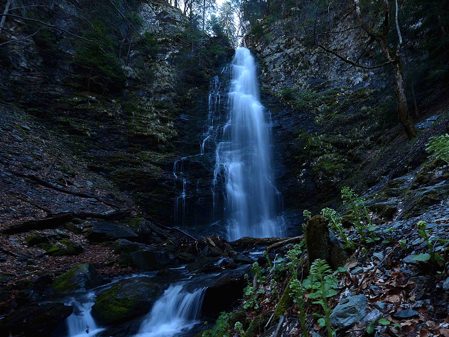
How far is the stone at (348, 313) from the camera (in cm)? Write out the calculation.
Edge pixels: (330, 313), (366, 313)
True span ~ 26.9 cm
Apparent span = 366 - 330 = 36 px
Focal length ~ 230 px
Depth = focal length * true span / apparent span = 230 * 26.9 / 36 = 171.9 cm
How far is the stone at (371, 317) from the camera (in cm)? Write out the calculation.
Edge pixels: (362, 326), (378, 309)
True span ~ 16.1 cm
Apparent span = sqrt((378 - 362)**2 + (326 - 309)**2) = 23 px
Depth = focal length * true span / apparent span = 230 * 16.1 / 23 = 161.0 cm
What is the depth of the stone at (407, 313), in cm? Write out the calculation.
Edge pixels: (393, 315), (417, 312)
True span ~ 15.7 cm
Apparent span = sqrt((417 - 393)**2 + (315 - 312)**2) = 24 px
Depth = focal length * true span / apparent span = 230 * 15.7 / 24 = 150.5 cm
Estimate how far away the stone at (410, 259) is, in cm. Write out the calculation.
Edge pixels: (402, 260), (415, 260)
True span ~ 10.8 cm
Apparent span = 415 - 402 = 13 px
Depth = focal length * true span / apparent span = 230 * 10.8 / 13 = 191.1 cm
